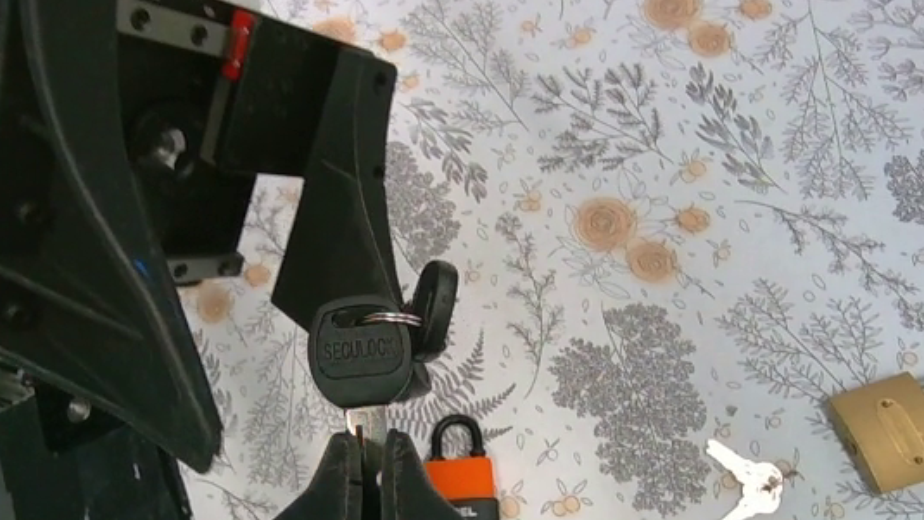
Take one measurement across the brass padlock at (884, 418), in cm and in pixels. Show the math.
Real span ≈ 5.8 cm
Opposite edges: (872, 381), (907, 486)
Span in pixels = √((907 − 872)² + (486 − 381)²) = 111 px
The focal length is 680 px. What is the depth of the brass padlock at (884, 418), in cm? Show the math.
Depth = focal length × real span ÷ span in pixels = 680 × 5.8 ÷ 111 = 35.5 cm
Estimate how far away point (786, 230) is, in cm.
42.3
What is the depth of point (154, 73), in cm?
19.9
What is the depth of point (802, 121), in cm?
44.2
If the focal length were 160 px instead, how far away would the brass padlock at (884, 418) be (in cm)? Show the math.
Depth = focal length × real span ÷ span in pixels = 160 × 5.8 ÷ 111 = 8.4 cm
